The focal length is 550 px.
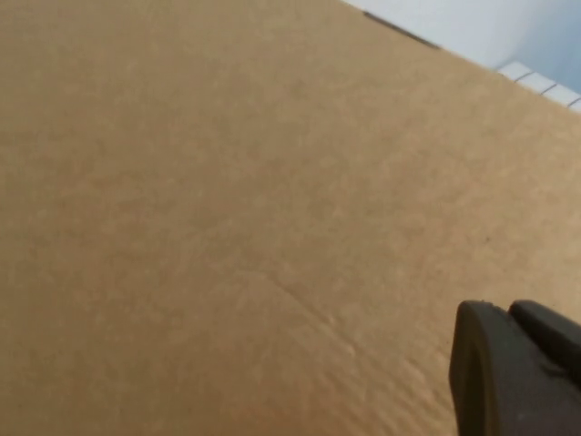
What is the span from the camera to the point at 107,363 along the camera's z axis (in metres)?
0.13

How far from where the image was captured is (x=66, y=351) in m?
0.13

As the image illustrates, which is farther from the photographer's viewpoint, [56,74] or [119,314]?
[56,74]

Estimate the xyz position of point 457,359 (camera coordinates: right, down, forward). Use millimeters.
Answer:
(34, 29, 113)

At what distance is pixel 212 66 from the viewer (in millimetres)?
206

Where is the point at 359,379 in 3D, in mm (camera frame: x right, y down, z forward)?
(16, 37, 128)

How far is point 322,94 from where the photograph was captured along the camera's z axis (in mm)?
198

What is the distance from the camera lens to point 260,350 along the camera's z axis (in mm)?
131

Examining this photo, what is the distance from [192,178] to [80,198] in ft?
0.11

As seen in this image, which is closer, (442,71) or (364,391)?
(364,391)

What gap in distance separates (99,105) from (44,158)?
1.14 inches

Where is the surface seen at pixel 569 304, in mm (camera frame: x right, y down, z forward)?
(72, 22, 144)

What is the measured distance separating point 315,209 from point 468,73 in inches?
3.68

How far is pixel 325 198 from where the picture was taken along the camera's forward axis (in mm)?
165

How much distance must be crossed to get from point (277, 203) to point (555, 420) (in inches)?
3.97

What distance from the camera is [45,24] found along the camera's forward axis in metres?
0.22

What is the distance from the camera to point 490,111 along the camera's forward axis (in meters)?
0.20

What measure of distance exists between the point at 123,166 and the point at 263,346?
2.95 inches

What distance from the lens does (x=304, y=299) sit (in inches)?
5.56

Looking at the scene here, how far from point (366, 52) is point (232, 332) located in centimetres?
13.2
